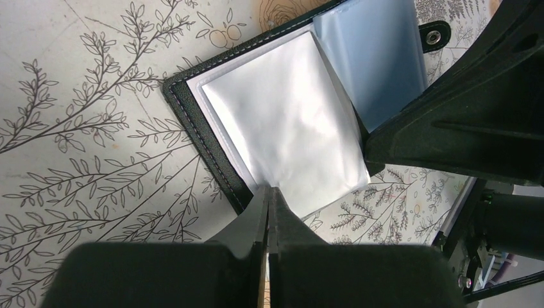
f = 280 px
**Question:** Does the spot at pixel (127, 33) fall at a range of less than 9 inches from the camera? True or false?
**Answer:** True

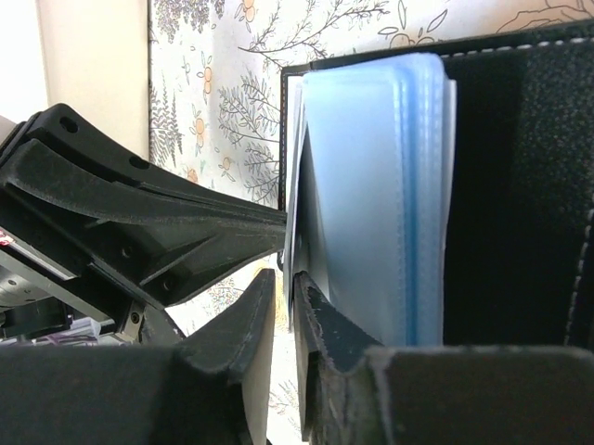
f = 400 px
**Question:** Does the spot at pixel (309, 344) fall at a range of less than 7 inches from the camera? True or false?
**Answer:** True

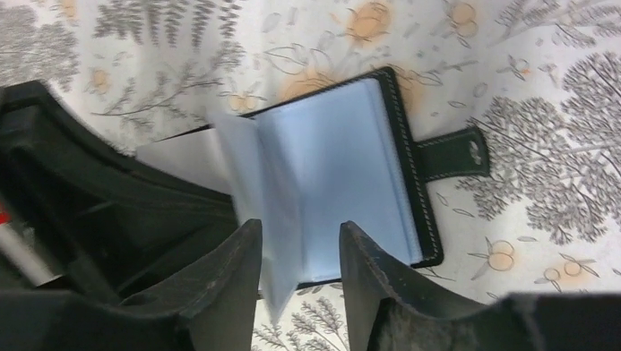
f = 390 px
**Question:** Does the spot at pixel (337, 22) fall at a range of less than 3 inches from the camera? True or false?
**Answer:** False

